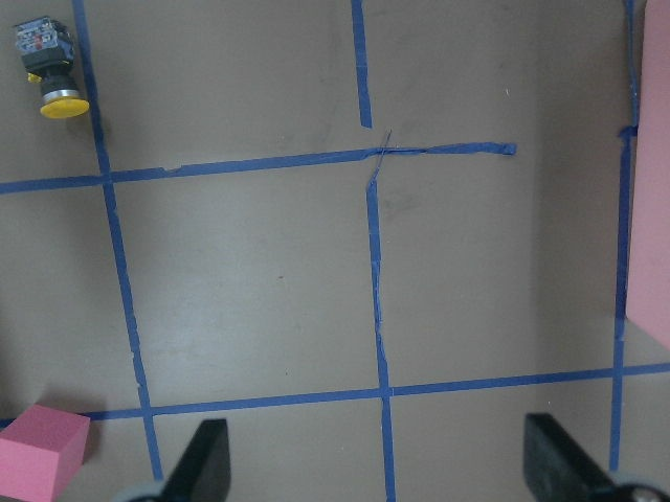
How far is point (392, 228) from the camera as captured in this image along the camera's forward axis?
0.46 meters

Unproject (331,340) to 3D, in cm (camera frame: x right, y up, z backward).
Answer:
(-0.5, -8.7, -48.2)

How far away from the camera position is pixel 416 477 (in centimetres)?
51.3

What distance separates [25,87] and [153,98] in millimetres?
116

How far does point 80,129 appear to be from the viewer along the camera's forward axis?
44.0 centimetres

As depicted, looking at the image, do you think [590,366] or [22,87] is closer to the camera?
[22,87]

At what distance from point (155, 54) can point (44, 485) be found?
0.40 m

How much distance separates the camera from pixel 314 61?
430 millimetres

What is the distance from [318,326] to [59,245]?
260mm

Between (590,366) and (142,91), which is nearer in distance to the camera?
(142,91)

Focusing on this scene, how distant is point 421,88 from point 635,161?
8.32 inches

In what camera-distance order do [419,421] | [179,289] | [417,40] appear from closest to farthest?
[417,40], [179,289], [419,421]

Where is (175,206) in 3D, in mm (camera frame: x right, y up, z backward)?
(-150, 43, -455)

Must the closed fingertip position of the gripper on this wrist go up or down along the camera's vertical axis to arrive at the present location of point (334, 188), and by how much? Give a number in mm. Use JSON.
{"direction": "up", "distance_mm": 117}

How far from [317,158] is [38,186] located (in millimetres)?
261

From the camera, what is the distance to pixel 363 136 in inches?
17.45

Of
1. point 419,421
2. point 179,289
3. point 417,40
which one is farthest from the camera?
point 419,421

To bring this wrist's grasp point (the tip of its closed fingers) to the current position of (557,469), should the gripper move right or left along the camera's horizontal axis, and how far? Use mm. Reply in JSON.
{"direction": "right", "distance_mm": 44}

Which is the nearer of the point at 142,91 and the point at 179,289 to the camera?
the point at 142,91

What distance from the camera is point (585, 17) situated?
0.42 metres

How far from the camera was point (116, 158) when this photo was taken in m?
0.45

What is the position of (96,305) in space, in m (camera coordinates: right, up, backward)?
(-0.233, -0.052, -0.473)

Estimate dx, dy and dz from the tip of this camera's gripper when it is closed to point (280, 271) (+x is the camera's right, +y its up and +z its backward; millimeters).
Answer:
(-66, 40, -308)

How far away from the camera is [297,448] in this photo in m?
0.51

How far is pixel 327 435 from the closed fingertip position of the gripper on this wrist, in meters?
0.37

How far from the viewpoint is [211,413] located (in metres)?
0.50

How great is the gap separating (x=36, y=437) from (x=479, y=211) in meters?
0.46
